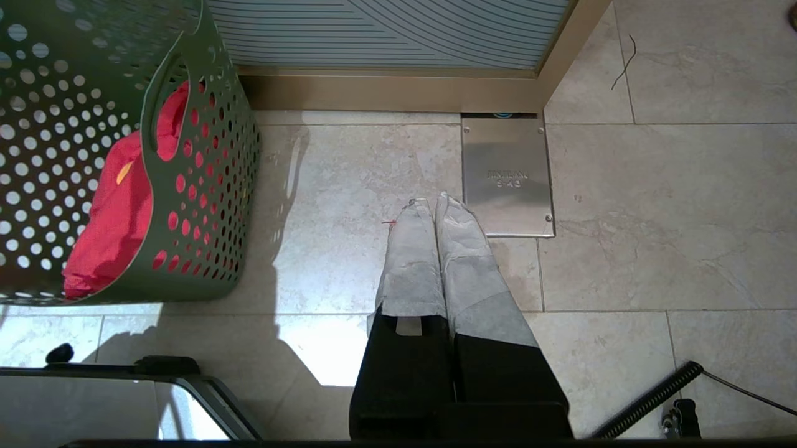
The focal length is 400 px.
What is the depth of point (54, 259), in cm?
56.1
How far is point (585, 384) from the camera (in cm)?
65.5
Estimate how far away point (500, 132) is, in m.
0.757
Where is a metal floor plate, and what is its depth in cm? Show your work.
Position in the image: (507, 177)
Endpoints: (506, 116), (509, 237)
Size in the image = √((509 - 506)² + (237 - 116)²) = 121 px
Actual size ≈ 23.3 cm
Depth = focal length · actual size / size in the image = 400 · 23.3 / 121 = 77.0 cm
